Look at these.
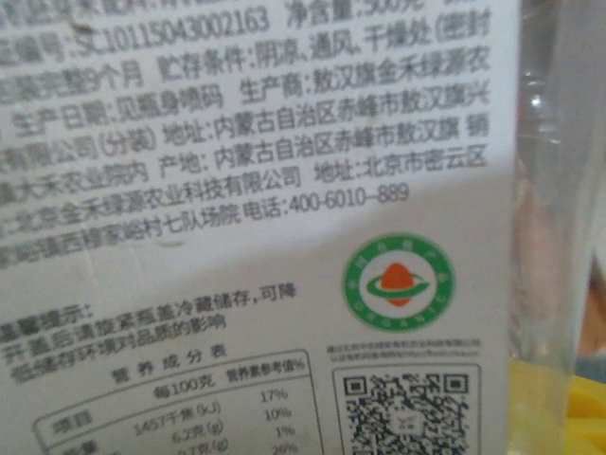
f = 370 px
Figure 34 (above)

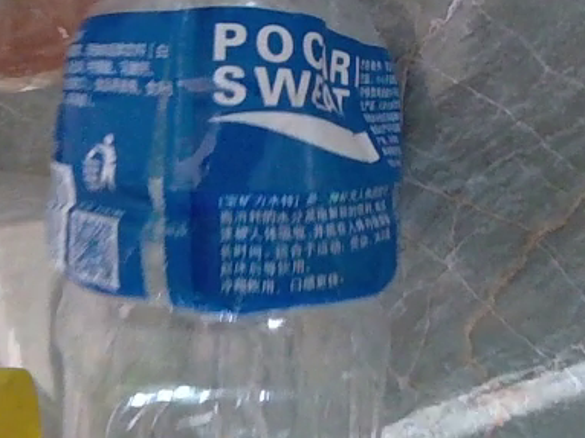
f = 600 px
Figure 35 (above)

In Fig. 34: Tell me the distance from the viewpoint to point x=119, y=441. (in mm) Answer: ~54mm
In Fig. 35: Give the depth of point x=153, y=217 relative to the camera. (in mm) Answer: ~92mm
